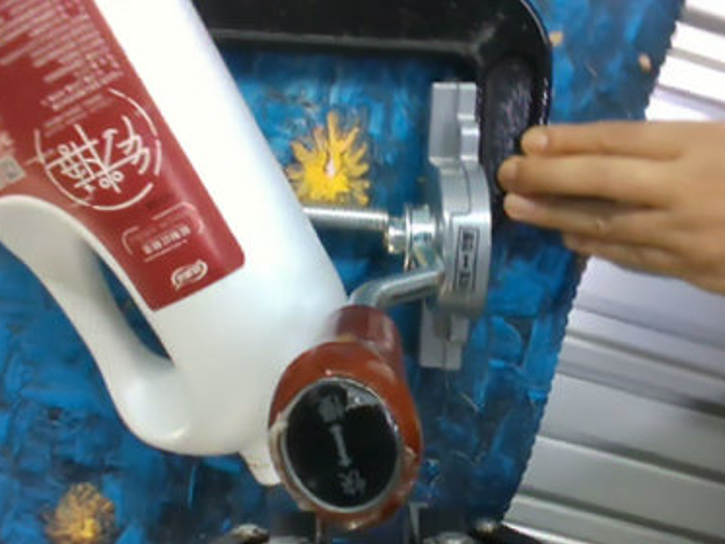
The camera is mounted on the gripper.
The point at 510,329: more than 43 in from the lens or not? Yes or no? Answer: no
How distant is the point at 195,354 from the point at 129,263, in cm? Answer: approximately 4.7 cm
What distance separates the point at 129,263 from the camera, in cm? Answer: approximately 36.0 cm
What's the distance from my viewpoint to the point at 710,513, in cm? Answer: approximately 52.3 cm
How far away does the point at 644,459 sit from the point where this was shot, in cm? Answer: approximately 51.4 cm
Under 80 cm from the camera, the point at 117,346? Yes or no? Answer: yes
